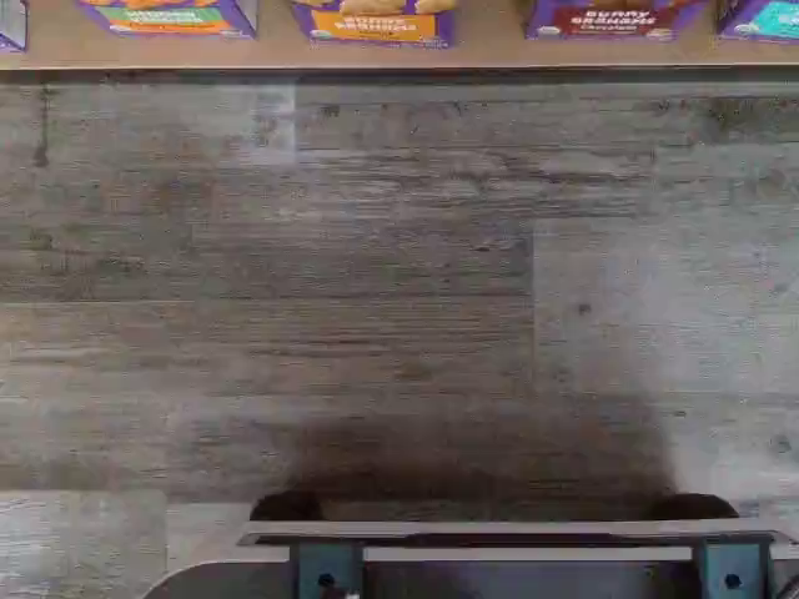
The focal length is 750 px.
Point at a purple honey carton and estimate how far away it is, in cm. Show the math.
Position in the image: (422, 24)
Edges: (299, 24), (453, 24)
Apparent size = 453 − 299 = 154 px
Real size ≈ 13.8 cm
Distance from the camera = focal length × real size ÷ apparent size = 750 × 13.8 ÷ 154 = 67.2 cm
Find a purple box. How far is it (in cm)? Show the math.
Position in the image: (556, 19)
Edges: (528, 20), (692, 20)
Apparent size = 692 − 528 = 164 px
Real size ≈ 14.1 cm
Distance from the camera = focal length × real size ÷ apparent size = 750 × 14.1 ÷ 164 = 64.5 cm
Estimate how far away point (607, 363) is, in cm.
78.9
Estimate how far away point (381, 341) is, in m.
0.80
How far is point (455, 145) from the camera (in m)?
0.79
